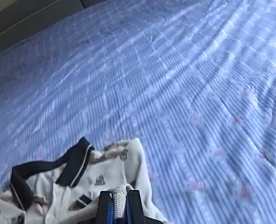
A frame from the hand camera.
Is the spot at <0, 188> further away from the camera than the spot at <15, 102>? -> no
depth of the spot at <249, 139>
Use millimeters. -> 358 mm
Please tell me the depth of the shirt @ <46, 196> as seen from the camera. Use millimeters. -> 403 mm
